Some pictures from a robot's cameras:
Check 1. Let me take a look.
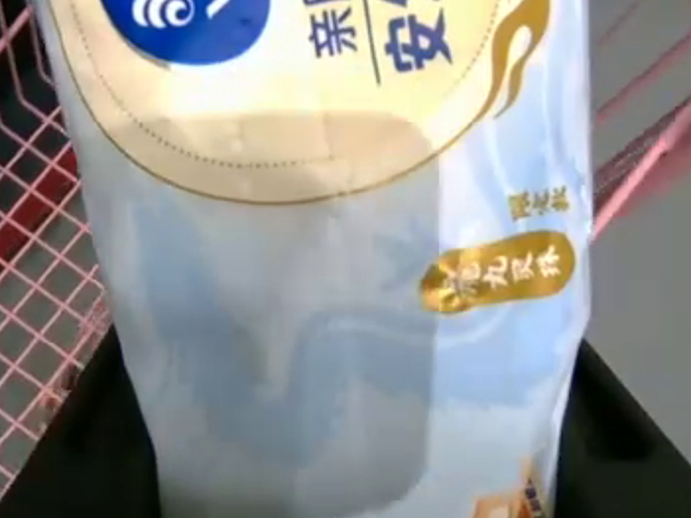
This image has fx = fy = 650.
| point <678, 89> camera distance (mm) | 1183 |
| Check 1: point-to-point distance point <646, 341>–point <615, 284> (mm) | 105 |
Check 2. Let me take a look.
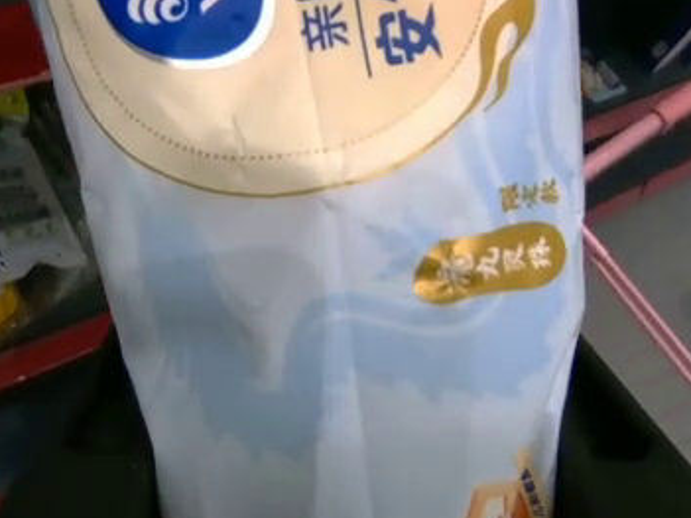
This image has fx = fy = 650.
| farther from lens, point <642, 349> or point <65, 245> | point <642, 349> |
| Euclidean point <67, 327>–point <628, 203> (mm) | 1334 |
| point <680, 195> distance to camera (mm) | 1692 |
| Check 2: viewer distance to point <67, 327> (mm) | 632 |
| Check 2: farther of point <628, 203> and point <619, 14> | point <628, 203> |
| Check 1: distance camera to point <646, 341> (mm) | 1097 |
